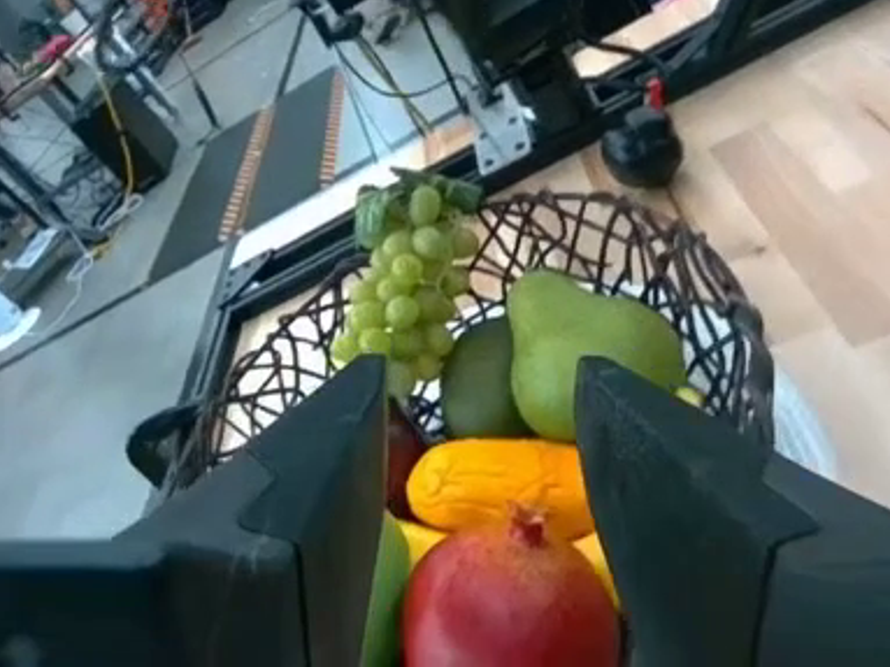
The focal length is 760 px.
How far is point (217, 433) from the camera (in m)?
0.604
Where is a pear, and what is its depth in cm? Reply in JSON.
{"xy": [572, 321], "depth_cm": 34.5}
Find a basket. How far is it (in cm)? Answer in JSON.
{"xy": [586, 235], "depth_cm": 41.8}
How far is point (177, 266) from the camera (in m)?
3.265
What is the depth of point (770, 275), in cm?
42.3
